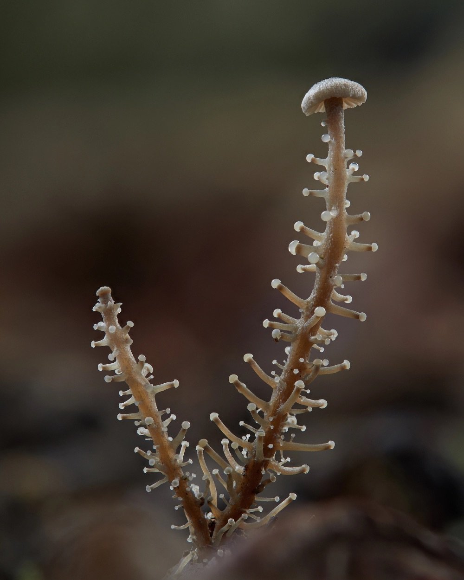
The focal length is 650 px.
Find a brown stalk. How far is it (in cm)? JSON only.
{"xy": [311, 303], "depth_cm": 6.0}
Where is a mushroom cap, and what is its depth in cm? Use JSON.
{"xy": [331, 91], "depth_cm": 5.6}
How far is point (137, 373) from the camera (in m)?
0.06
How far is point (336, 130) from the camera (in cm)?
5.7
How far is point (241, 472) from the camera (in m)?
0.07
